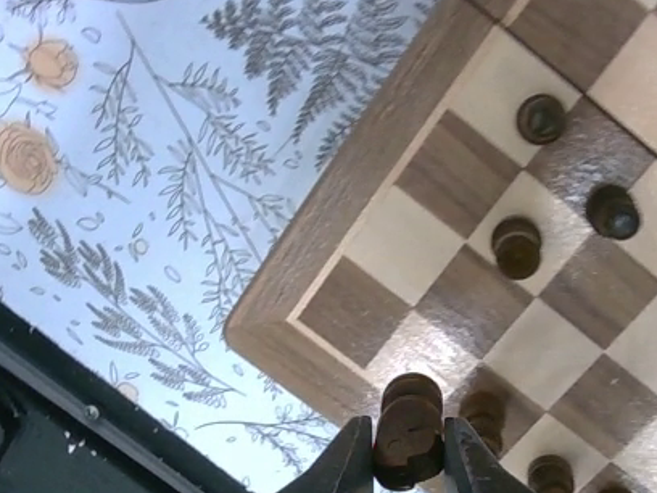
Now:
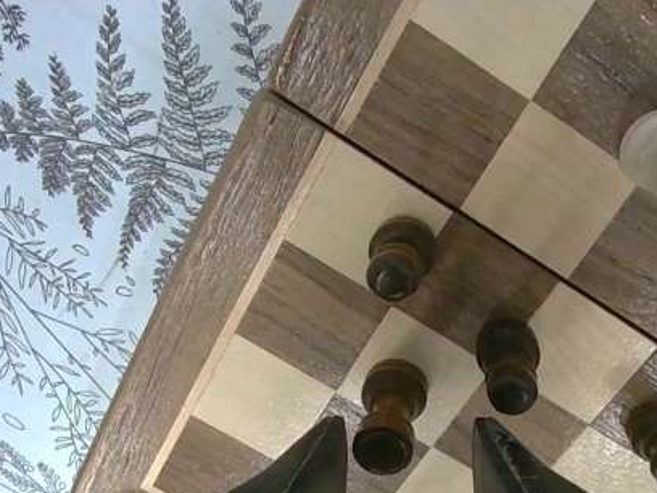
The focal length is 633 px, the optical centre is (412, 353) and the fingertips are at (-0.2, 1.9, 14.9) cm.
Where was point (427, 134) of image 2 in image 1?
[570, 32]
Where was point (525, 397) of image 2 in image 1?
[633, 223]
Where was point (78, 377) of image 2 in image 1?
[236, 237]
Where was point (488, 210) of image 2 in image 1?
[608, 97]
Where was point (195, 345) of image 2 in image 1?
[359, 192]
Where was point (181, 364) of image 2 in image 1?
[344, 208]
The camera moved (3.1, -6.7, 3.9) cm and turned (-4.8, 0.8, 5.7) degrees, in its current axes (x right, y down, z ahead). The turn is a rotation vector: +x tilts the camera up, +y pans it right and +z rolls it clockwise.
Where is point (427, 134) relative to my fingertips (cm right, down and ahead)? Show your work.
Match in image 1: (570, 32)
Lens distortion: small
Without the rotation = (570, 32) rotated by (4.8, -0.8, -5.7) degrees = (531, -51)
Disparity in y = -51 − 134 = -185 px
Pixels from centre = -51 − 353 = -404 px
Depth = (focal length × move down − pixels from centre × move ahead) ÷ disparity = (633 × (-6.7) − (-404) × 3.9) ÷ (-185) = (-4241.1 − (-1575.6)) ÷ (-185) = -2665.5 ÷ (-185) = 14.4 cm
Right of the camera = (x − centre x) × depth ÷ focal length = (427 − 412) × 14.4 ÷ 633 = 0.3 cm
Down from the camera = (y − centre y) × depth ÷ focal length = (134 − 353) × 14.4 ÷ 633 = -5.0 cm
From the fingertips = (right, down, depth) − fingertips = (0.3, -5.0, 14.4) − (-0.2, 1.9, 14.9) = (0.5, -6.9, -0.5) cm
Between the fingers? no
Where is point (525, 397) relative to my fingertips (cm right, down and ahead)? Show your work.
Match in image 1: (633, 223)
Lens distortion: small
Without the rotation = (633, 223) rotated by (4.8, -0.8, -5.7) degrees = (611, 146)
Disparity in y = 146 − 397 = -251 px
Pixels from centre = 146 − 353 = -207 px
Depth = (focal length × move down − pixels from centre × move ahead) ÷ disparity = (633 × (-6.7) − (-207) × 3.9) ÷ (-251) = (-4241.1 − (-807.3)) ÷ (-251) = -3433.8 ÷ (-251) = 13.7 cm
Right of the camera = (x − centre x) × depth ÷ focal length = (525 − 412) × 13.7 ÷ 633 = 2.4 cm
Down from the camera = (y − centre y) × depth ÷ focal length = (397 − 353) × 13.7 ÷ 633 = 1.0 cm
From the fingertips = (right, down, depth) − fingertips = (2.4, 1.0, 13.7) − (-0.2, 1.9, 14.9) = (2.6, -0.9, -1.2) cm
Between the fingers? maybe
